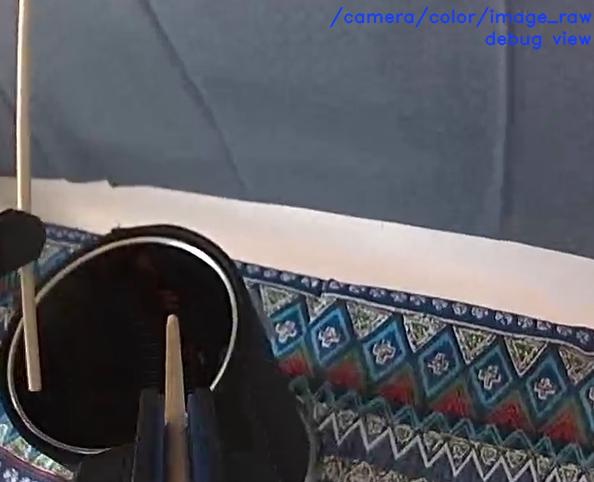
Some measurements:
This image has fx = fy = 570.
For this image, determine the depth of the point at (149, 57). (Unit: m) roughly 0.351 m
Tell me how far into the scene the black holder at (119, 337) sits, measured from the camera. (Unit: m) roughly 0.256 m
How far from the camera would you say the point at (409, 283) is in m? roughly 0.384 m
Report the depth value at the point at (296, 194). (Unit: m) roughly 0.424 m
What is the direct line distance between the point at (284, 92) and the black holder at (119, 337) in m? roughly 0.177 m
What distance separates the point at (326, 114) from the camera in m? roughly 0.342 m
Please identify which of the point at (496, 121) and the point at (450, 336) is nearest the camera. the point at (496, 121)
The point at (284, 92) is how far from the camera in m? roughly 0.339 m
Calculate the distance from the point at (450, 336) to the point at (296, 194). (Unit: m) roughly 0.154 m
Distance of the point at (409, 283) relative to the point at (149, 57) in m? roughly 0.229 m
